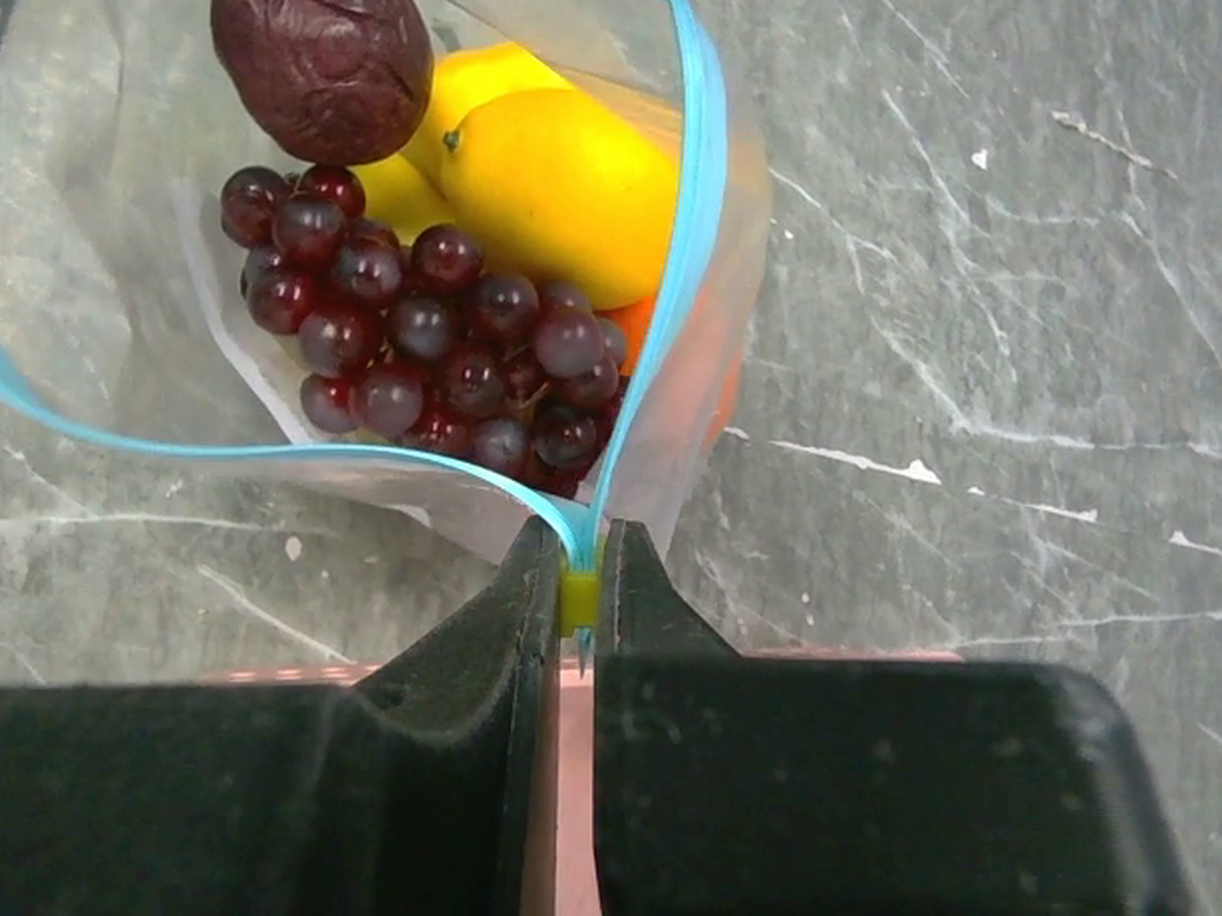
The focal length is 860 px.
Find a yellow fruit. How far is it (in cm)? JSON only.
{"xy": [557, 175], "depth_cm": 25.2}
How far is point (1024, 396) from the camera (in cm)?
46.6
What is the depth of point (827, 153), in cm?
43.0
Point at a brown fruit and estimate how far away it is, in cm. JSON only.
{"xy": [322, 42], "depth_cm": 21.7}
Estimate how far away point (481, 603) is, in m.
0.10
